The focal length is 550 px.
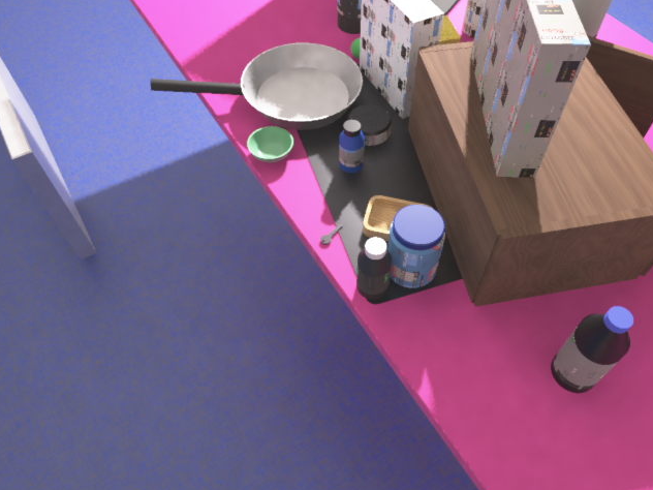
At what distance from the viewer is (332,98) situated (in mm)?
1124

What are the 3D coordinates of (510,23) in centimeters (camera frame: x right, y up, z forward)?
(23.7, 28.5, 69.5)

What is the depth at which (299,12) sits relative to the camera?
4.306 feet

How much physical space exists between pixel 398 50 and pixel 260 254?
44.21 inches

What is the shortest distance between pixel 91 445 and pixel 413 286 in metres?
1.22

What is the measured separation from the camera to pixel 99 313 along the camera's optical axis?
6.129 ft

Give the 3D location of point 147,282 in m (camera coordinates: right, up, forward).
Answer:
(-0.612, -0.129, 1.933)

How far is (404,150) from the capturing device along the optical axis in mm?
1042

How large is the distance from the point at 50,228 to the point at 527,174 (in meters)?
1.84

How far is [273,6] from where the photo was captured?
4.358 ft

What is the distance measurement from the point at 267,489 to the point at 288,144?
999 mm

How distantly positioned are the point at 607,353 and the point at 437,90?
46.3cm

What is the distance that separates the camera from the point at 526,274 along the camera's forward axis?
78.8 cm

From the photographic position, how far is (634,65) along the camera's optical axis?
3.047 feet

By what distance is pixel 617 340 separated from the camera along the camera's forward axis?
0.66 meters

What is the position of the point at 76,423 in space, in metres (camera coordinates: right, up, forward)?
(-0.725, -0.519, 1.660)

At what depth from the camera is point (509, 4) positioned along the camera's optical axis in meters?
0.70
